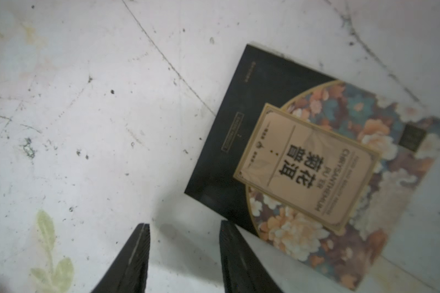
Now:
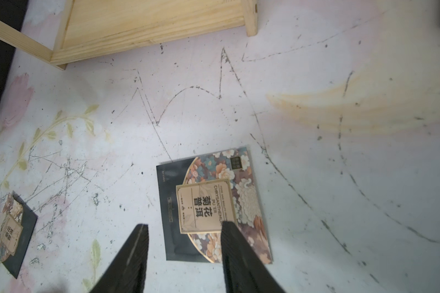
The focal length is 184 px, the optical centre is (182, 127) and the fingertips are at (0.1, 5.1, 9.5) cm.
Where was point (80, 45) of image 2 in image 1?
out of view
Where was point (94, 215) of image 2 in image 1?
[30, 174]
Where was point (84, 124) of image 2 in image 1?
out of view
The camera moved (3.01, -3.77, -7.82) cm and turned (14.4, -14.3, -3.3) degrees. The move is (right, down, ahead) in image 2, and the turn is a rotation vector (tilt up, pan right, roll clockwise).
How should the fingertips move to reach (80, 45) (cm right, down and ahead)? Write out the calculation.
Match in image 1: out of view, so can't triangulate
Depth ≈ 25.7 cm
Right of the camera ≈ -14.2 cm
Down from the camera ≈ -10.6 cm
Offset = (right, down, depth) - fingertips = (-14.2, -10.6, 25.7) - (0.1, 5.1, 9.5) = (-14.3, -15.7, 16.2) cm
Between the fingers? no
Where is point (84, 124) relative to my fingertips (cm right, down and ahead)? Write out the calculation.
Match in image 1: out of view, so can't triangulate
Depth ≈ 25.4 cm
Right of the camera = (x - centre x) * depth / focal length = (84 - 182) * 25.4 / 184 = -13.5 cm
Down from the camera = (y - centre y) * depth / focal length = (124 - 127) * 25.4 / 184 = -0.4 cm
Offset = (right, down, depth) - fingertips = (-13.5, -0.4, 25.4) - (0.1, 5.1, 9.5) = (-13.6, -5.5, 15.9) cm
Between the fingers? no
